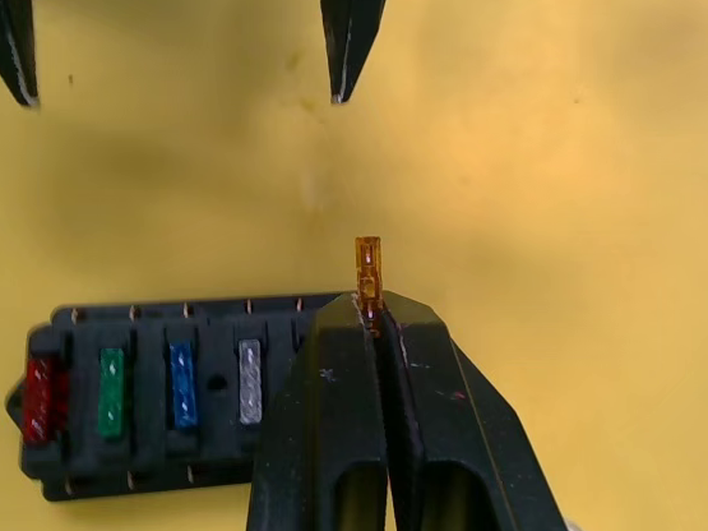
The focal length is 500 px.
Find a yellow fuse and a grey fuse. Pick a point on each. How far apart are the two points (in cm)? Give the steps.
Yellow fuse: pixel (369, 253), depth ≈ 9.5 cm
Grey fuse: pixel (250, 346), depth ≈ 12.1 cm
Offset across the image ≈ 3.4 cm
Depth offset = 12.1 − 9.5 = 2.6 cm
Straight-line distance = √(offset across the image² + depth offset²) = √(3.4² + 2.6²) = 4.3 cm
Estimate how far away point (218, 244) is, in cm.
15.2
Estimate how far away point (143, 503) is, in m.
0.130
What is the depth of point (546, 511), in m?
0.056
